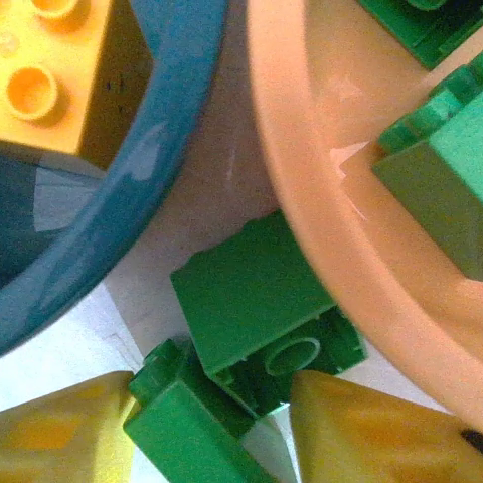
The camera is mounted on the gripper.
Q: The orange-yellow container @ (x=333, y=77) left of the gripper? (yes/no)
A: No.
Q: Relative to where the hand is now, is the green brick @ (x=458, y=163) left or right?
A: Right.
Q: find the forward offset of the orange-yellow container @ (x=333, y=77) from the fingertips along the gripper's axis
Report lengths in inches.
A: 1.6 in.
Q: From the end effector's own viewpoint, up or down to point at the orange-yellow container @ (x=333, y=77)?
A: Up.
